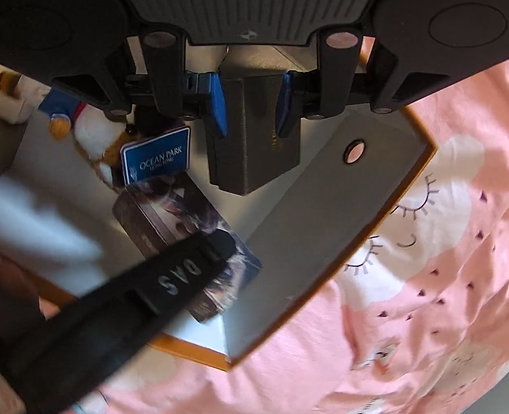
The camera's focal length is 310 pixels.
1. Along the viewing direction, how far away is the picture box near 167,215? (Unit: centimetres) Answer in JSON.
{"value_cm": 17.8}
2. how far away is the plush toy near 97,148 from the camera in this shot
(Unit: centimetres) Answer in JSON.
{"value_cm": 17.1}
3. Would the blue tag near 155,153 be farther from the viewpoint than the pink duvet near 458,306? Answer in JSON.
{"value": false}
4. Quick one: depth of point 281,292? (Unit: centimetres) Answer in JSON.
{"value_cm": 21.6}
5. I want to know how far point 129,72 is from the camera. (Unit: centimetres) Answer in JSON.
{"value_cm": 8.8}
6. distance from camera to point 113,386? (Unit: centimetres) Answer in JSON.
{"value_cm": 26.8}
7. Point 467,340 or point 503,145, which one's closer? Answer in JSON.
{"value": "point 503,145"}
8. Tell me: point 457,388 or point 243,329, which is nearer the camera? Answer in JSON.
{"value": "point 243,329"}
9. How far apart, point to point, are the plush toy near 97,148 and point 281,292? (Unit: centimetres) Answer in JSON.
{"value_cm": 15.8}
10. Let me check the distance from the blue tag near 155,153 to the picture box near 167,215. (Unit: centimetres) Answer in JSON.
{"value_cm": 4.2}
